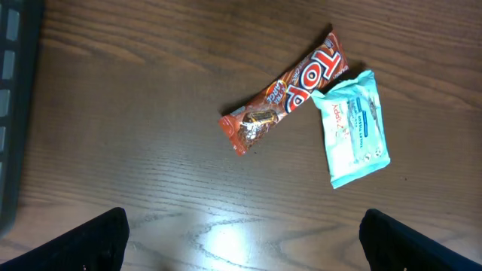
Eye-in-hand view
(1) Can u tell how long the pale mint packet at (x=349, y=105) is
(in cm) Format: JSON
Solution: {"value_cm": 12.1}
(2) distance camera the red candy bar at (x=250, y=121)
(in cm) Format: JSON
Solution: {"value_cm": 28.2}
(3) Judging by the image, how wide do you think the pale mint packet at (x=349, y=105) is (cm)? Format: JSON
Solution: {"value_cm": 6.9}
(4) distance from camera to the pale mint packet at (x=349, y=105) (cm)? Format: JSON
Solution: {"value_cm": 27.9}
